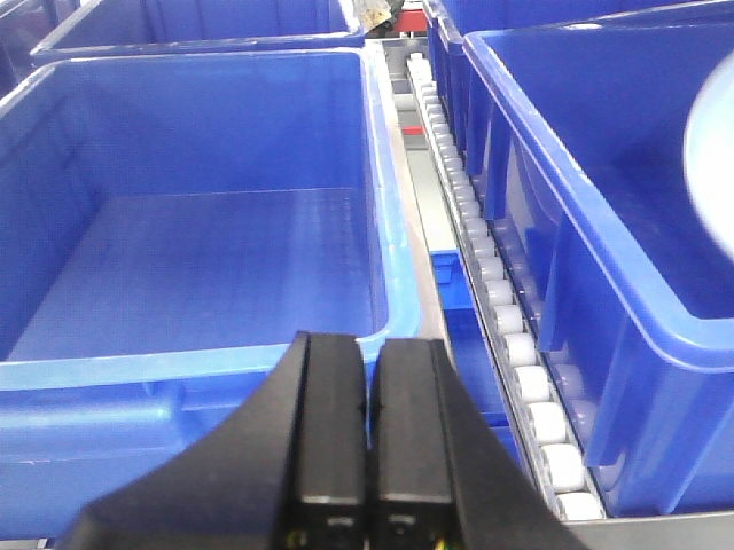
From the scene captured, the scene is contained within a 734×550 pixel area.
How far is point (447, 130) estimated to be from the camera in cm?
82.5

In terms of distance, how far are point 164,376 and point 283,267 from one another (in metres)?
0.315

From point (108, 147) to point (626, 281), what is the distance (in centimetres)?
53.7

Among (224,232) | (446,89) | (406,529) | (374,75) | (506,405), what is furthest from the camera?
(446,89)

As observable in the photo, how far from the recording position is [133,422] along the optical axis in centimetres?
24.5

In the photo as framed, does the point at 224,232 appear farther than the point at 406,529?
Yes

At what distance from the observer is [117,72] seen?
57.3 cm

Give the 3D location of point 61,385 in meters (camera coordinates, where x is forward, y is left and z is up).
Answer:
(0.236, 0.120, -0.056)

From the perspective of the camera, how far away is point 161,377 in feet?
0.776

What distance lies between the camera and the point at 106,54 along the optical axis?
599 mm

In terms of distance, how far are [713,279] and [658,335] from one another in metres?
0.347

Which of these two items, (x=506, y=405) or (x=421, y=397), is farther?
(x=506, y=405)

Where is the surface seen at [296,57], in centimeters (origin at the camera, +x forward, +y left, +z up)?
(57.2, 5.7, 19.3)

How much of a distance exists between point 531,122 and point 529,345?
0.605ft

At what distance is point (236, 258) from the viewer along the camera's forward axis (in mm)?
565

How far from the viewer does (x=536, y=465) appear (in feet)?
1.313

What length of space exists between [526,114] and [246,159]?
1.057ft

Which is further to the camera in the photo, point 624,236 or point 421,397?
point 624,236

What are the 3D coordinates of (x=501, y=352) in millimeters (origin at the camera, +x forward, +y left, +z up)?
(483, -126, -88)

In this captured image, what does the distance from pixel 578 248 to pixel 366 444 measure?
0.299 meters

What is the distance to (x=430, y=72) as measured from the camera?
3.337 feet

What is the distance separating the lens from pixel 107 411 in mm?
245

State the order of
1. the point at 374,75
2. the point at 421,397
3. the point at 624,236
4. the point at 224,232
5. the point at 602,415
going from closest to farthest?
the point at 421,397, the point at 624,236, the point at 602,415, the point at 374,75, the point at 224,232
